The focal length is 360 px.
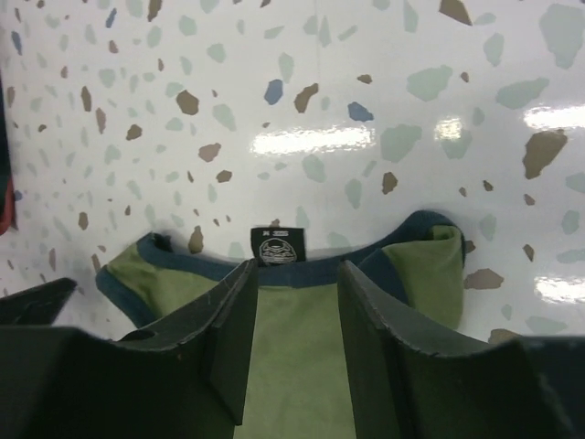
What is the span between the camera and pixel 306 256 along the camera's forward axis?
237 millimetres

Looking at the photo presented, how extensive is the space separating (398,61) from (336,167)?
6.5cm

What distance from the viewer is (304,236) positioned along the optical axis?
234 mm

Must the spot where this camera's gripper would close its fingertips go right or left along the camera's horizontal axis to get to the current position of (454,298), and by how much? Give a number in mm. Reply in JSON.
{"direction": "right", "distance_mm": 81}

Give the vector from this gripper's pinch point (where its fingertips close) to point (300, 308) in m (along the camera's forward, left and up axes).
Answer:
(0.096, -0.002, -0.039)

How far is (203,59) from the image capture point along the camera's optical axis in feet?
0.783

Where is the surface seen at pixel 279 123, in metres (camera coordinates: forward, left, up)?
(0.224, 0.013, 0.064)

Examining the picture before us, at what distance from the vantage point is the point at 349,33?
19.4cm

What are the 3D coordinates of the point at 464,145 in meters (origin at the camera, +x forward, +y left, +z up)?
(0.181, -0.084, 0.040)

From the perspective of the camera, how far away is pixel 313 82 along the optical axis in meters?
0.209

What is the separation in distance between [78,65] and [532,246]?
35.2cm

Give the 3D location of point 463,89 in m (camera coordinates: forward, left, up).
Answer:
(0.176, -0.081, 0.067)

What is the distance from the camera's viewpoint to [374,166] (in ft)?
0.670

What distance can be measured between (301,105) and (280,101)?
1.5 centimetres

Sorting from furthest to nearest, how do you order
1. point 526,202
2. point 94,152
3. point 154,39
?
point 94,152 > point 154,39 > point 526,202

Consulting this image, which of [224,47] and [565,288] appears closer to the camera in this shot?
[565,288]

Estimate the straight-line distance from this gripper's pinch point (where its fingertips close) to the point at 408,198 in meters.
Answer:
0.086

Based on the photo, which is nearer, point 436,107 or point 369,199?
point 436,107

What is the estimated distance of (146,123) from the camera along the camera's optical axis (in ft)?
0.900

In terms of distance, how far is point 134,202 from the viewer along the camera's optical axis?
300 millimetres

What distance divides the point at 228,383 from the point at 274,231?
15.6cm

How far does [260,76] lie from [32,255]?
345 millimetres

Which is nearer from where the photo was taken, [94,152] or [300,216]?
[300,216]

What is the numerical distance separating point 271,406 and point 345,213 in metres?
0.169

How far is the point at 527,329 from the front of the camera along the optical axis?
0.614ft

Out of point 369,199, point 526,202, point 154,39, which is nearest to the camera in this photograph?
point 526,202

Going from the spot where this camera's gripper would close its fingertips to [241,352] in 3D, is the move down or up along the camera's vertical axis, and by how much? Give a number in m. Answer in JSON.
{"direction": "down", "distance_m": 0.020}
